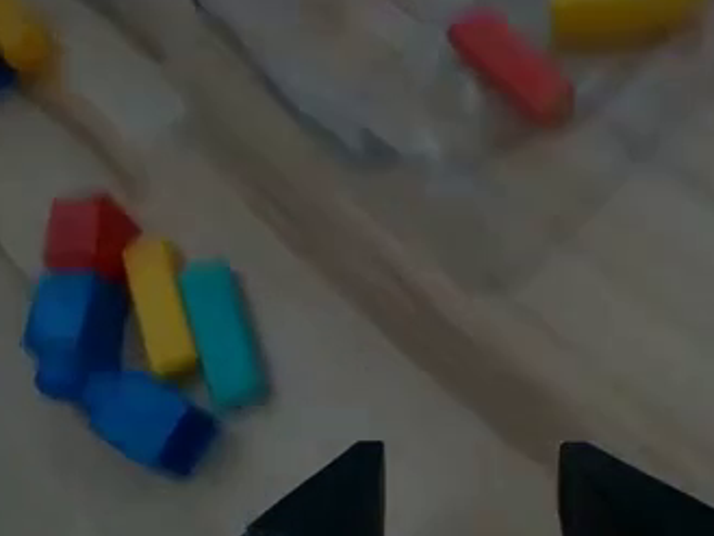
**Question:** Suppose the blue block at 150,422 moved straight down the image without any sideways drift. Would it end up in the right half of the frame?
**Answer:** No.

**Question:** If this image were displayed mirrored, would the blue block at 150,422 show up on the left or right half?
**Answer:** Right.

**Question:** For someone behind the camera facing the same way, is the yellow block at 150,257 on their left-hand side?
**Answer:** Yes.

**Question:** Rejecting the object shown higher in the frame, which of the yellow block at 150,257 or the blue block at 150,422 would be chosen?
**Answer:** The blue block.

